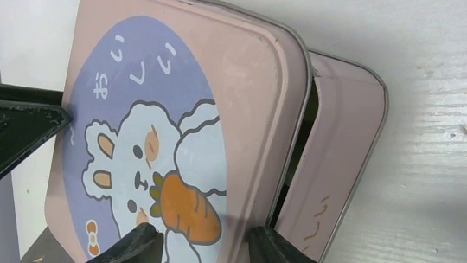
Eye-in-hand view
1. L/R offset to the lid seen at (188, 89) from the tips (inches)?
Left 0.3 in
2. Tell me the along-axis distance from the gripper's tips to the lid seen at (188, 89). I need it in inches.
2.0 in
